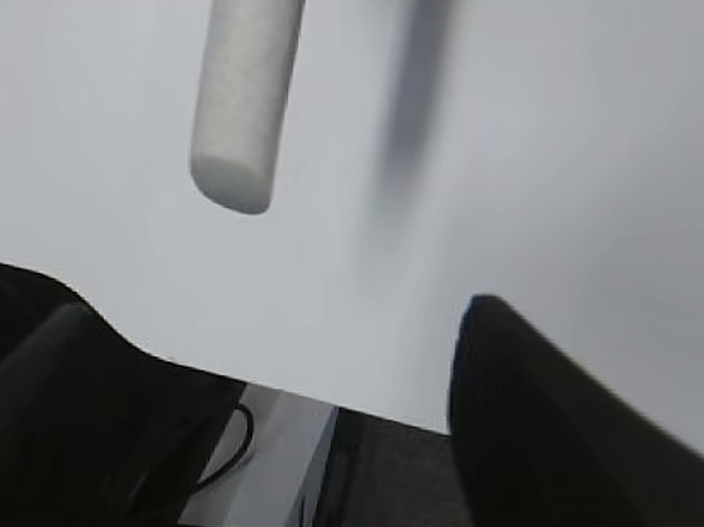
- Vertical misalignment, gripper frame, to the handle near (251, 4): how much and which way?
A) down: 0.04 m
B) up: 0.04 m
- B
- What is the projected distance from the fingertips to the handle near (251, 4) along the approach direction?
A) 0.11 m
B) 0.23 m
C) 0.16 m
D) 0.08 m
- D
